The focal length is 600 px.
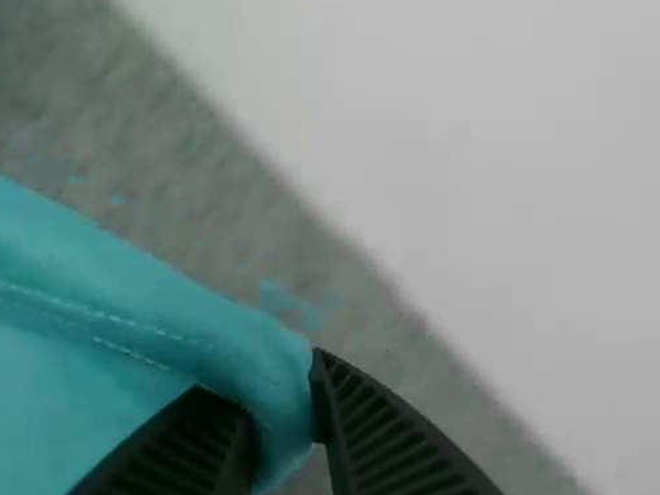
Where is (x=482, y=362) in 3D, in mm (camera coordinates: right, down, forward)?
(105, 80, 416)

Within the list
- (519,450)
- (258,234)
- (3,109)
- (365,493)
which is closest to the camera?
(365,493)

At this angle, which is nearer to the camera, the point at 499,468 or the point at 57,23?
the point at 57,23

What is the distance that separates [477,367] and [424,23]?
232mm

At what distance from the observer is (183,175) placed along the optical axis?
317 mm

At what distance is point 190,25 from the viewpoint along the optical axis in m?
0.350

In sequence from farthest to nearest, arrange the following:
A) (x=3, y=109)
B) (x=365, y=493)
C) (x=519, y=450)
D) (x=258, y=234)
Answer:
(x=519, y=450) → (x=258, y=234) → (x=3, y=109) → (x=365, y=493)

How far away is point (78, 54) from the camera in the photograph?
0.299 metres

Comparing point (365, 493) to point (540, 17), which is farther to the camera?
point (540, 17)

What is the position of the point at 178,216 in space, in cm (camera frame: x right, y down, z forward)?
(-7.8, -1.6, 30.7)

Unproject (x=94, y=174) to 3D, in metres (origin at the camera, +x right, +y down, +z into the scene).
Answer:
(-0.113, -0.035, 0.286)

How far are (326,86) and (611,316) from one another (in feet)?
0.718

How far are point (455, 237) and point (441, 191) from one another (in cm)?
3.2

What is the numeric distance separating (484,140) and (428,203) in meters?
0.054

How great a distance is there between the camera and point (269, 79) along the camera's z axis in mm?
365

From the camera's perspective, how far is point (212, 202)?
0.323 m

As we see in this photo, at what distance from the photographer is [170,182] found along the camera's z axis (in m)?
0.311

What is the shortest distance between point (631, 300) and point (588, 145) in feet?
0.323

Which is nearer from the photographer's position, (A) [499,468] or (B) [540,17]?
(B) [540,17]

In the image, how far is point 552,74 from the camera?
0.309 m

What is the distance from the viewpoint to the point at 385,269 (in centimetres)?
39.8

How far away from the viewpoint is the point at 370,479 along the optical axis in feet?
0.293

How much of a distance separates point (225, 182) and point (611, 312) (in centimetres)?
23.9
